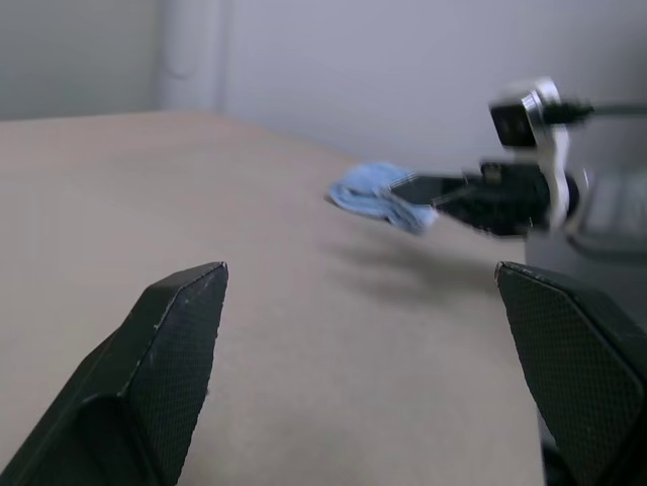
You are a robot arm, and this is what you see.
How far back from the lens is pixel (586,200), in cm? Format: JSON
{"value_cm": 35.2}

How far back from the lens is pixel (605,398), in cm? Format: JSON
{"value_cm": 6.3}

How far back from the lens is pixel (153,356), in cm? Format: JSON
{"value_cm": 6.2}

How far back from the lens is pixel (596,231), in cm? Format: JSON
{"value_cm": 35.7}

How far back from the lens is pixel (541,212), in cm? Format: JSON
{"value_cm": 31.7}

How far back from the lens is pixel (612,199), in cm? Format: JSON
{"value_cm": 35.0}

